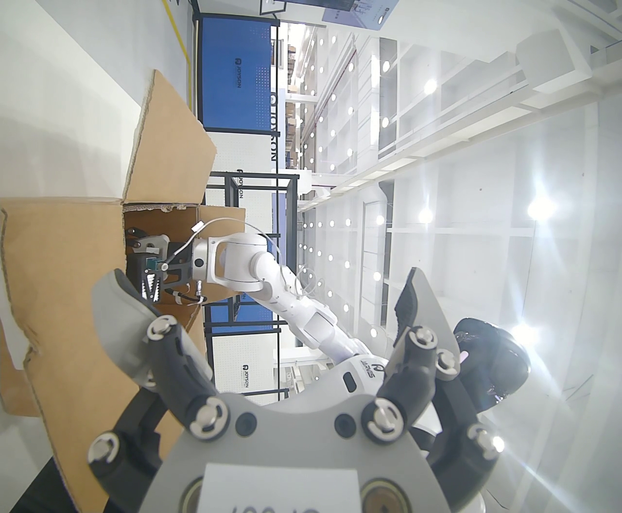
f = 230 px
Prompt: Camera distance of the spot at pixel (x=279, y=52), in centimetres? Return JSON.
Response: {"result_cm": 299.2}

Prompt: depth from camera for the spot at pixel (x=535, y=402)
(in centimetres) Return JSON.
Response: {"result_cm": 281.8}

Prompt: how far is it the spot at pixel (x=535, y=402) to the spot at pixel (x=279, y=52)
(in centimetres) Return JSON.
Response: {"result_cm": 582.6}

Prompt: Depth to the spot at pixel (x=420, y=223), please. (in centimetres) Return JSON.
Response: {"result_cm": 494.7}

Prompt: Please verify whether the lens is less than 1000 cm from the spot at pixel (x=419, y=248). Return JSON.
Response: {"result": true}

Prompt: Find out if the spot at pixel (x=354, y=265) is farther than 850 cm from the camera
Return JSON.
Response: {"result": false}

